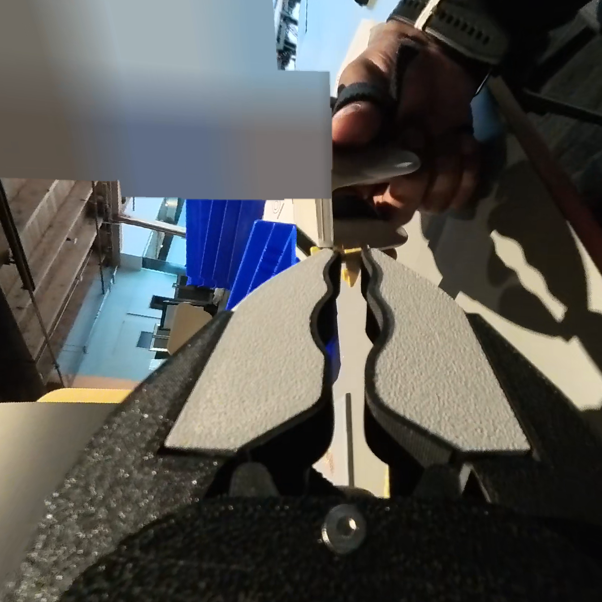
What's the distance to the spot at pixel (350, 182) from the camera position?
Depth: 15.3 cm.
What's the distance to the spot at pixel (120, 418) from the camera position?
Depth: 7.4 cm.
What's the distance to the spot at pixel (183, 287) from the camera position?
Depth: 324.3 cm.
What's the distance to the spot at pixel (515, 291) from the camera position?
Depth: 18.2 cm.
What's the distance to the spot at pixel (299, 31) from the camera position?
Depth: 194.3 cm.
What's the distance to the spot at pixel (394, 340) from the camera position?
Depth: 8.4 cm.
